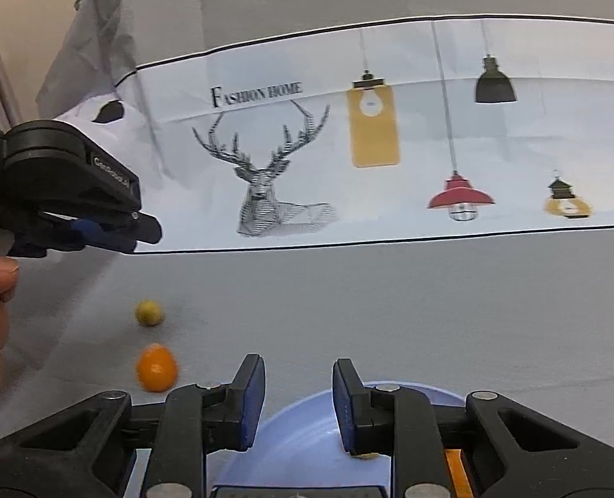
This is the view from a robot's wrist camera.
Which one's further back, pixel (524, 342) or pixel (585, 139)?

Pixel (585, 139), by depth.

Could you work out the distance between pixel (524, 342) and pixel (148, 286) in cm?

Best guess: 39.2 centimeters.

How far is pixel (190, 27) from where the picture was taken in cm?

That's 56.0 centimeters.

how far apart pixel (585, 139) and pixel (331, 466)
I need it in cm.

They're about 50.8 centimeters apart.

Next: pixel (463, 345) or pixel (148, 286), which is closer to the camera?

Pixel (463, 345) is nearer.

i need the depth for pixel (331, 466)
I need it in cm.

It's about 26.5 centimeters away.

